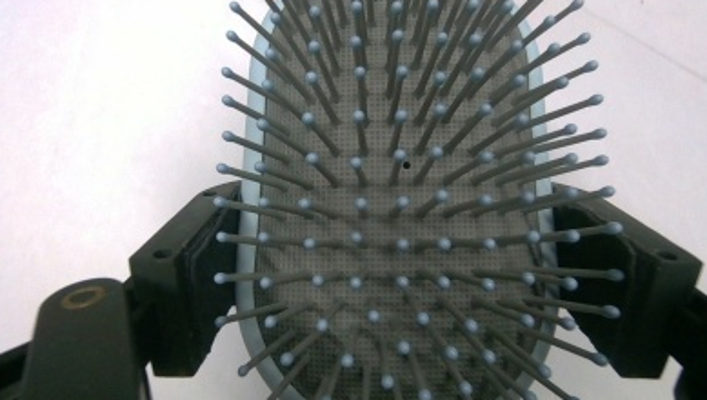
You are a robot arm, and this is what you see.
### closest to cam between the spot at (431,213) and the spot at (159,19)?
the spot at (431,213)

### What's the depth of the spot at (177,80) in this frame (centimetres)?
about 16.2 cm

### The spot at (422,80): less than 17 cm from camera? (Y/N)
Y

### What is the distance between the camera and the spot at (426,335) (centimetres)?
about 7.8 cm

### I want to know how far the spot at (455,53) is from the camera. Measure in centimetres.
about 8.5 cm

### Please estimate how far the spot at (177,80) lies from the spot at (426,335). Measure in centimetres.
about 14.2 cm

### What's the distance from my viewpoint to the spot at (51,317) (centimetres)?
about 5.4 cm

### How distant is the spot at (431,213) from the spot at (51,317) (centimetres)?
about 6.5 cm

